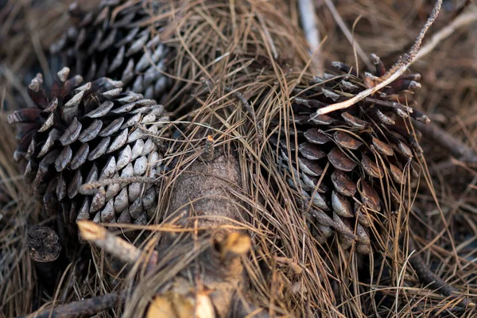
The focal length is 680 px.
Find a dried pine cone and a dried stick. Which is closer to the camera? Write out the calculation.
Dried pine cone: at (350, 155), depth ≈ 33.1 cm
Dried stick: at (113, 244), depth ≈ 27.7 cm
Comparison: 27.7 < 33.1
Closer to the camera: dried stick
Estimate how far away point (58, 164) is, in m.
0.33
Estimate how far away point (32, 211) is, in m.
0.38
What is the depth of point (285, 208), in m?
0.33
